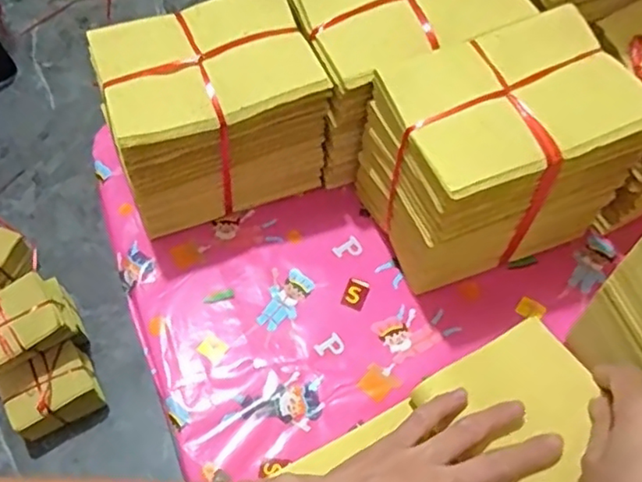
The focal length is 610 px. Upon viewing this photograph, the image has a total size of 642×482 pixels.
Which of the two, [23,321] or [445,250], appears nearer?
[445,250]

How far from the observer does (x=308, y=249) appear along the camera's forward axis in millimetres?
537

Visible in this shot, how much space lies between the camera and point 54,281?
3.837 feet

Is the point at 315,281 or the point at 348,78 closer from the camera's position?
the point at 348,78

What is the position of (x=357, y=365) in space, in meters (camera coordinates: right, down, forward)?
(0.028, 0.099, 0.486)

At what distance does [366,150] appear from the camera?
1.681ft

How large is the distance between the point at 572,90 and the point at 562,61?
0.028 metres

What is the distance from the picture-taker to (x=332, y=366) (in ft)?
1.588

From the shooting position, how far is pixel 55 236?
4.481 feet

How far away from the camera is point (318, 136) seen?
0.511m

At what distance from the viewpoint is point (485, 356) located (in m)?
0.429

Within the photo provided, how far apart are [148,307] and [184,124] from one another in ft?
0.521

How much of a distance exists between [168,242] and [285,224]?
0.342 ft

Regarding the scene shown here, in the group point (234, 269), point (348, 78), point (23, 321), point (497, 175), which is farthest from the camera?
point (23, 321)

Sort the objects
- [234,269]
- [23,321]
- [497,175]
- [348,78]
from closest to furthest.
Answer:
[497,175], [348,78], [234,269], [23,321]

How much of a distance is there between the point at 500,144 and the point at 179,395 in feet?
0.953

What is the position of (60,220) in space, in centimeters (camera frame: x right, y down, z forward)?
(-61.1, -5.0, 139.4)

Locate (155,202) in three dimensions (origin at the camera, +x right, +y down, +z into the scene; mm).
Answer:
(-133, -31, 486)

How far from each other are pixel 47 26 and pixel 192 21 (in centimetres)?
137.8

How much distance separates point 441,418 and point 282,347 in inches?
5.89

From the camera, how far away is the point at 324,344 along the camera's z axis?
19.40 inches

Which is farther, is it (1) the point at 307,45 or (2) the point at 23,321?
(2) the point at 23,321

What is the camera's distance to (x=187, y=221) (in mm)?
524
